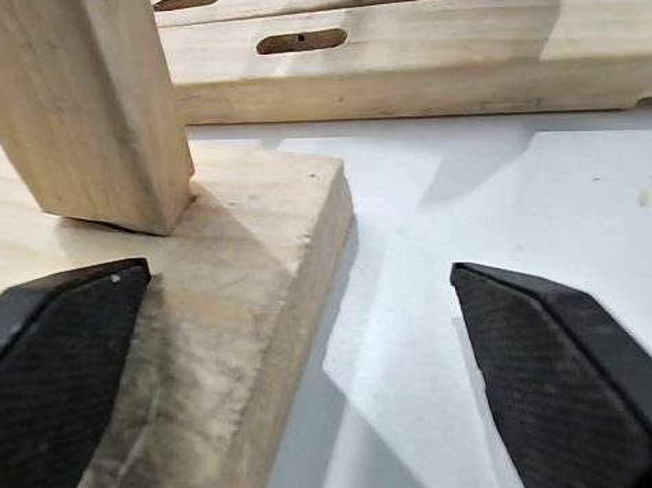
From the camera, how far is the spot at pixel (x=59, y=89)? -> The camera is 3.2 inches from the spot at pixel (x=59, y=89).
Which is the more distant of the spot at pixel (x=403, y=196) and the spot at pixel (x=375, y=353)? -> The spot at pixel (x=403, y=196) is farther.
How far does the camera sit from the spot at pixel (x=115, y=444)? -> Roughly 2.8 inches.
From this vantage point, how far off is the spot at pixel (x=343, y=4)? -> Looks like 6.5 inches.
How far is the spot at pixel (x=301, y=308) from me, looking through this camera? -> About 3.6 inches.
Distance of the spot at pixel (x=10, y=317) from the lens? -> That's 2.3 inches.
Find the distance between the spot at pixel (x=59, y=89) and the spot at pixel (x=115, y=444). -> Around 2.8 inches, point to point.
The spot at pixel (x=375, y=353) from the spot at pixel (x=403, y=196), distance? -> Best guess: 2.0 inches.
